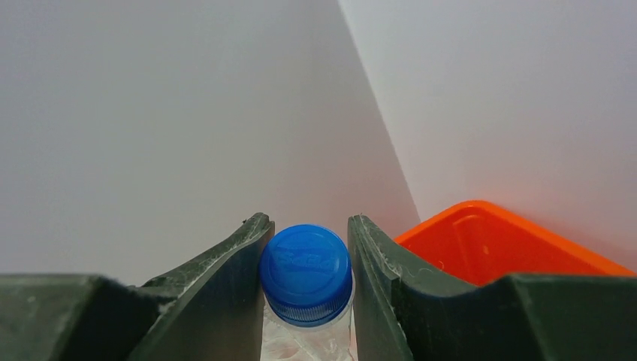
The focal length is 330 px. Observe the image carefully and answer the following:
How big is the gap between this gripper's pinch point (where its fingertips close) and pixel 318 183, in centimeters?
48.5

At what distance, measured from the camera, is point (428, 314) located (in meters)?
0.047

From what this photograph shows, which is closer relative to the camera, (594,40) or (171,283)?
(171,283)

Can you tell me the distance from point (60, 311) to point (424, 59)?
1.755 ft

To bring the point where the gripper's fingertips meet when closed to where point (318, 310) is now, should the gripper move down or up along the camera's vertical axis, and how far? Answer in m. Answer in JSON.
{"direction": "down", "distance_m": 0.022}

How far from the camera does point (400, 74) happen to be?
55.1 centimetres

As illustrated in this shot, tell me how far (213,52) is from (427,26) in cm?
32.2

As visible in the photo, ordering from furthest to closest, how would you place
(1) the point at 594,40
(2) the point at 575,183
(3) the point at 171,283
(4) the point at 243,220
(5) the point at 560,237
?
(4) the point at 243,220 > (5) the point at 560,237 > (2) the point at 575,183 > (1) the point at 594,40 > (3) the point at 171,283

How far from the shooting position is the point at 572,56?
0.328 m

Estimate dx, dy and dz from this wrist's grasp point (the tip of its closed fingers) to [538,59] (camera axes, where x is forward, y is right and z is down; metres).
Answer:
(0.208, 0.249, -0.151)

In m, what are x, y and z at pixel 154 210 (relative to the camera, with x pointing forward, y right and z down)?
(0.520, -0.259, 0.048)

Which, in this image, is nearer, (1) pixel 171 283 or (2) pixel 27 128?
(1) pixel 171 283

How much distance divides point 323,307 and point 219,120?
48.4cm

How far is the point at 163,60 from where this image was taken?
0.484m

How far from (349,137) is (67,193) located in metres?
0.474

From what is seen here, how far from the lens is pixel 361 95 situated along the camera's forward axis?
0.637 metres

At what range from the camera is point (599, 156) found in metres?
0.353

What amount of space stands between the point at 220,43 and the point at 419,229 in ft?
1.501

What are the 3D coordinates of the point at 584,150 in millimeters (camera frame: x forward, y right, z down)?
(363, 302, -33)

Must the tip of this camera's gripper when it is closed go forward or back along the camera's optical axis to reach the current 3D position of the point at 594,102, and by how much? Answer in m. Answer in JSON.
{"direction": "forward", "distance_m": 0.182}

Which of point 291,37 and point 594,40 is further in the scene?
point 291,37

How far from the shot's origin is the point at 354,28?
585 millimetres

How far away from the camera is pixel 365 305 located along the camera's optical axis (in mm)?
100

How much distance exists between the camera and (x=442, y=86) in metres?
0.493

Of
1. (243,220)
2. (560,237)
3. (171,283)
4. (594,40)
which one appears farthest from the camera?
(243,220)

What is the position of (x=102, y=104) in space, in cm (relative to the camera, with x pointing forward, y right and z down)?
(46.5, -30.8, -10.8)

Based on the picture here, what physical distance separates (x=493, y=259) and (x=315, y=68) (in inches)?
18.47
